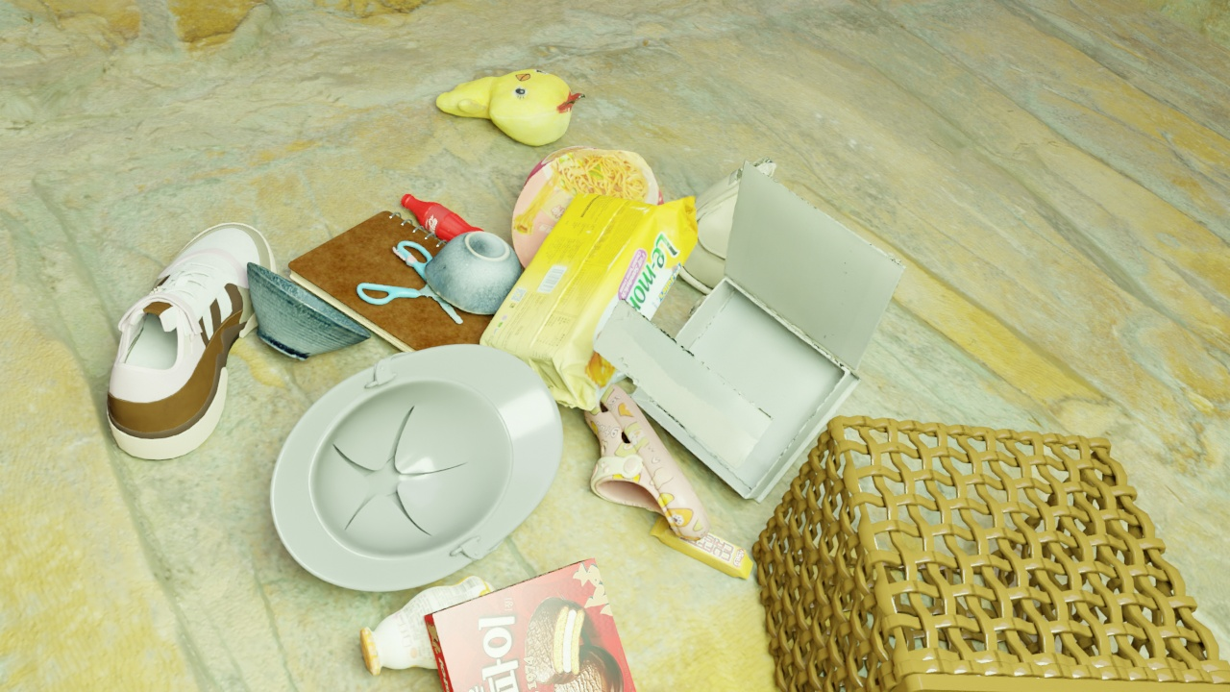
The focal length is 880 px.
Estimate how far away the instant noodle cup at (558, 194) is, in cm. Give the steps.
Edge pixels: (511, 232), (650, 167)
Physical span parallel to the image plane ~ 18.0 cm
Span in pixels = sqrt((650 - 511)**2 + (232 - 167)**2) = 153 px
Distance from the camera = focal length * physical span / span in pixels = 880 * 18.0 / 153 = 103.5 cm
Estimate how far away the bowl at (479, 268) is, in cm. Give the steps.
Edge pixels: (429, 260), (499, 307)
Physical span parallel to the image plane ~ 9.1 cm
Span in pixels = sqrt((499 - 429)**2 + (307 - 260)**2) = 84 px
Distance from the camera = focal length * physical span / span in pixels = 880 * 9.1 / 84 = 95.3 cm
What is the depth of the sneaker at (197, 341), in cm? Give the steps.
Edge pixels: (226, 223), (138, 458)
Physical span parallel to the image plane ~ 23.9 cm
Span in pixels = sqrt((226 - 138)**2 + (458 - 223)**2) = 251 px
Distance from the camera = focal length * physical span / span in pixels = 880 * 23.9 / 251 = 83.8 cm
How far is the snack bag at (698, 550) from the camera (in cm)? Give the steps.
Edge pixels: (654, 524), (751, 570)
Physical span parallel to the image plane ~ 10.1 cm
Span in pixels = sqrt((751 - 654)**2 + (570 - 524)**2) = 107 px
Distance from the camera = focal length * physical span / span in pixels = 880 * 10.1 / 107 = 83.1 cm
